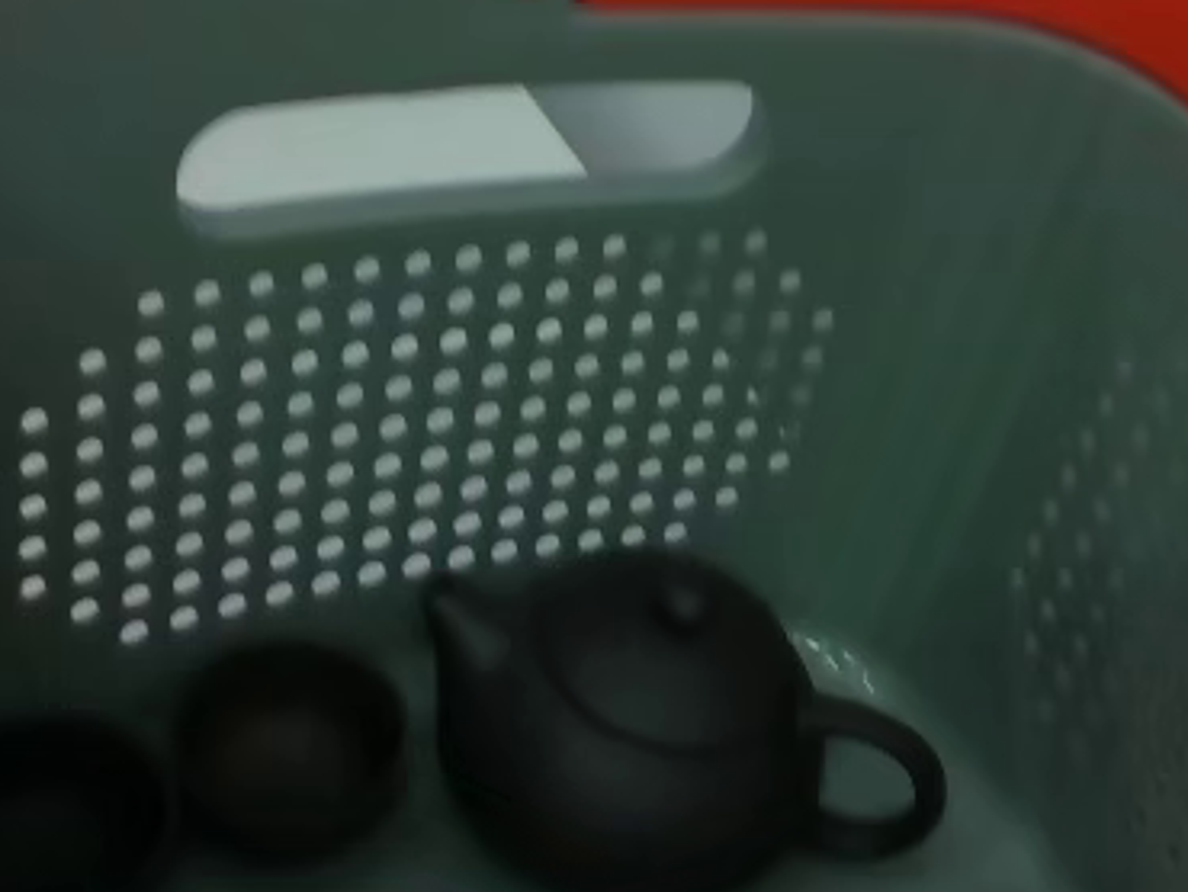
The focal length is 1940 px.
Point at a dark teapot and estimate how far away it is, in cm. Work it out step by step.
Pixel: (637, 726)
Edge pixels: (653, 552), (715, 890)
Span in pixels = √((715 − 653)² + (890 − 552)²) = 344 px
True span ≈ 6.7 cm
Distance from the camera = focal length × true span ÷ span in pixels = 1940 × 6.7 ÷ 344 = 37.8 cm
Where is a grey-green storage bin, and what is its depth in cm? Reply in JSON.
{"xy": [1160, 421], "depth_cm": 37.5}
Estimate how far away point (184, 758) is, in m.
0.38
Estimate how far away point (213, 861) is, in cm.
38.3
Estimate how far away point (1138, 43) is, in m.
0.36
